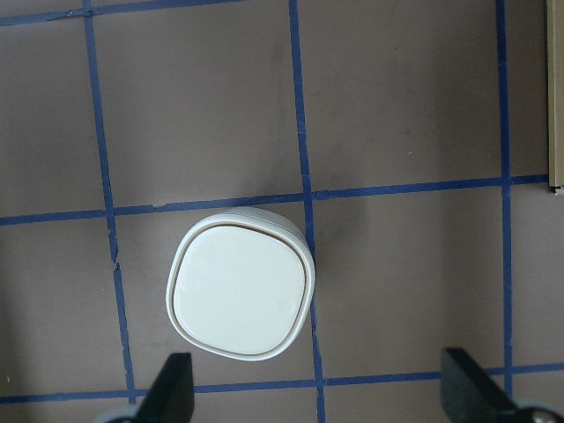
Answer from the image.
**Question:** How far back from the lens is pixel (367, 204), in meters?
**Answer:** Approximately 0.49 meters.

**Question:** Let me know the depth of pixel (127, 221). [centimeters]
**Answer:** Estimated at 50 centimeters.

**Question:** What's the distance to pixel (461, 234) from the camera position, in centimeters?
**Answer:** It's about 49 centimeters away.

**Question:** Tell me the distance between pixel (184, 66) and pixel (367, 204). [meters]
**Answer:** Around 0.27 meters, point to point.

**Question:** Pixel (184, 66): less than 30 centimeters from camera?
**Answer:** nope

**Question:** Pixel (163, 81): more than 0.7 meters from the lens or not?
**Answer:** nope

